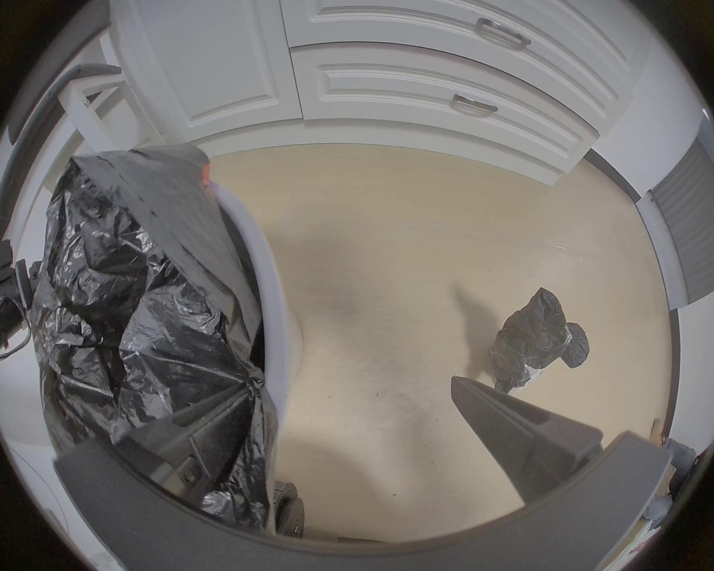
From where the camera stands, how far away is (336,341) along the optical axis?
30.2 cm

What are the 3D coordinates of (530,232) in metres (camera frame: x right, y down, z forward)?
(0.431, -0.132, 0.371)

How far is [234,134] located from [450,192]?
2.004 feet

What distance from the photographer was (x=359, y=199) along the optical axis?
1.282 feet

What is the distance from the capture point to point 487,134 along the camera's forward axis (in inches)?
13.80

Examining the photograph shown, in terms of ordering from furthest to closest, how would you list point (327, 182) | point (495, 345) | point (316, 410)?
point (327, 182) → point (316, 410) → point (495, 345)

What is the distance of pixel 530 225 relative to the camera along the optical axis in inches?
14.93

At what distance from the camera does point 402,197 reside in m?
0.393

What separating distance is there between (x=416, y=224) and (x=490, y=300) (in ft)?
0.679

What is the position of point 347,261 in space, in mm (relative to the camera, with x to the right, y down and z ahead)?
(-17, -43, 345)

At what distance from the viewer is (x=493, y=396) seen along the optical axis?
6.0 centimetres

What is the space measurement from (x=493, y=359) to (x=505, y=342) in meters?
0.042

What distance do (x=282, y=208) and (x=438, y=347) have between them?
41.2cm

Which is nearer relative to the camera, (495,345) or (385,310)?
(495,345)

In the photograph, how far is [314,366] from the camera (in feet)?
0.951

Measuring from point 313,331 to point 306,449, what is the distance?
19.8 cm

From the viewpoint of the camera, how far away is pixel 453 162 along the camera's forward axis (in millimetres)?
439

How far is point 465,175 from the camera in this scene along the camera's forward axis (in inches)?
16.63

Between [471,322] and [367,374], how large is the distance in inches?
7.91

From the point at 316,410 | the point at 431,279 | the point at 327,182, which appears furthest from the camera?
the point at 327,182

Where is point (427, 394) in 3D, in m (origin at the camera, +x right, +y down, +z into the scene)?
(0.112, 0.173, 0.274)

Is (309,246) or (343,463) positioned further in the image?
(309,246)

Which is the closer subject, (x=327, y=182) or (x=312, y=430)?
(x=312, y=430)
